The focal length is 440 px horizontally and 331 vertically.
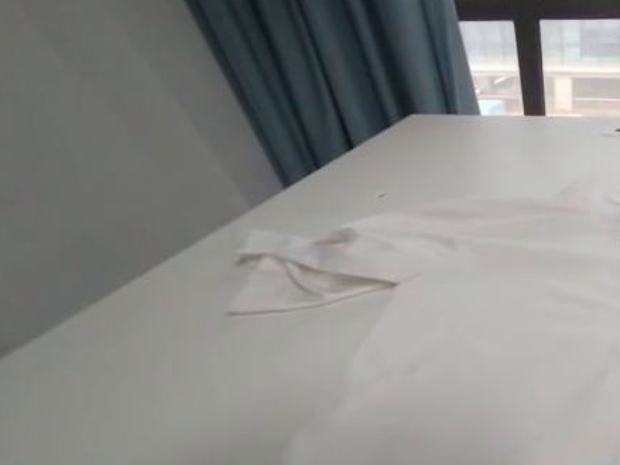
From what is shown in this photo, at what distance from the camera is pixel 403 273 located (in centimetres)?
48.9

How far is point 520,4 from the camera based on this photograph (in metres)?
1.19

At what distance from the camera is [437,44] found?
1.22 meters

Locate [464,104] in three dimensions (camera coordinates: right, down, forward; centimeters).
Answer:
(39.8, -49.9, 129.2)

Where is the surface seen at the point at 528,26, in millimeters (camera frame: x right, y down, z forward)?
(545, -781, 1185)

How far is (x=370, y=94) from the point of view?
56.31 inches

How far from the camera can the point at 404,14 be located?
48.44 inches

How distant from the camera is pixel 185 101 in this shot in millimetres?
1606

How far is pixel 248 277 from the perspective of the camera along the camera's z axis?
0.56 m

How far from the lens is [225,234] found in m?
0.72

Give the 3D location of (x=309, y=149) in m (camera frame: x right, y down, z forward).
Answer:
(0.007, -0.339, 1.595)

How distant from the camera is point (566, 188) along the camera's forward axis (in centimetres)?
55.2
